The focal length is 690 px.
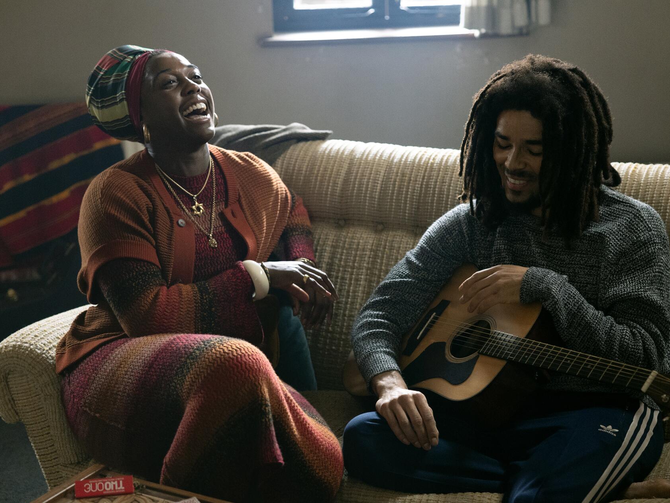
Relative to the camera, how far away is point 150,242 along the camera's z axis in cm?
141

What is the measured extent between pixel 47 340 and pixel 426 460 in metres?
0.85

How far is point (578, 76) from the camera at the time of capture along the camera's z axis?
1.39 meters

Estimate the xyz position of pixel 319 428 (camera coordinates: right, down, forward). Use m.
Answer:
(-0.03, 0.34, 1.31)

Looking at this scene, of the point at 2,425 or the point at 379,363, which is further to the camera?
the point at 2,425

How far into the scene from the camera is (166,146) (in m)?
1.51

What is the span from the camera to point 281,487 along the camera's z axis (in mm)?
1213

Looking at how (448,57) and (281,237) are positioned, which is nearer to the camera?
(281,237)

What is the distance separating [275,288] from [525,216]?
22.3 inches

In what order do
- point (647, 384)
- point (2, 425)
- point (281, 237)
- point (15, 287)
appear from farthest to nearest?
1. point (15, 287)
2. point (2, 425)
3. point (281, 237)
4. point (647, 384)

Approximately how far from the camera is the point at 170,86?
149cm

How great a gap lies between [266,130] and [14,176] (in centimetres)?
148

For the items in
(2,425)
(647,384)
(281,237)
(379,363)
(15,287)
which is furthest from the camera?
(15,287)

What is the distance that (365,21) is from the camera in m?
2.87

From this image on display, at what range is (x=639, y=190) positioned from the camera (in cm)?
161

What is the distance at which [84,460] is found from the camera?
4.87ft

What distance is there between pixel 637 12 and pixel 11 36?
268 cm

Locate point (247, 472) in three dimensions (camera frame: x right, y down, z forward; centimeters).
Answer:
(-15, 38, 118)

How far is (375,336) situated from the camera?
1485 millimetres

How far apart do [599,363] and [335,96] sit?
194 cm

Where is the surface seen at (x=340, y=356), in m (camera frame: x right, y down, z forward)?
(0.01, 0.27, 1.78)

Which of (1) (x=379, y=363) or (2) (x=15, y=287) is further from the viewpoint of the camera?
(2) (x=15, y=287)

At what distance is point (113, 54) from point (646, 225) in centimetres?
119
